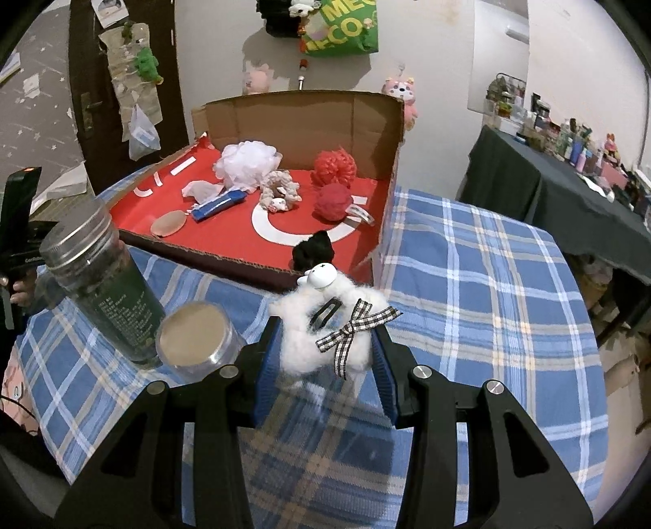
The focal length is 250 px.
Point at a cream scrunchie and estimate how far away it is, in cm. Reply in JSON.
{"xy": [281, 191], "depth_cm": 30.8}
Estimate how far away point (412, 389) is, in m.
0.070
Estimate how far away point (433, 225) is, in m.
0.289
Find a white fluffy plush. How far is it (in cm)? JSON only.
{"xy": [326, 326], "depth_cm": 11.5}
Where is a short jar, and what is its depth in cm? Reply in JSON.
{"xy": [195, 346], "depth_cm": 9.4}
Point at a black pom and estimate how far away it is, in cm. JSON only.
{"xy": [313, 248], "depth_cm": 21.1}
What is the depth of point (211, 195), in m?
0.343
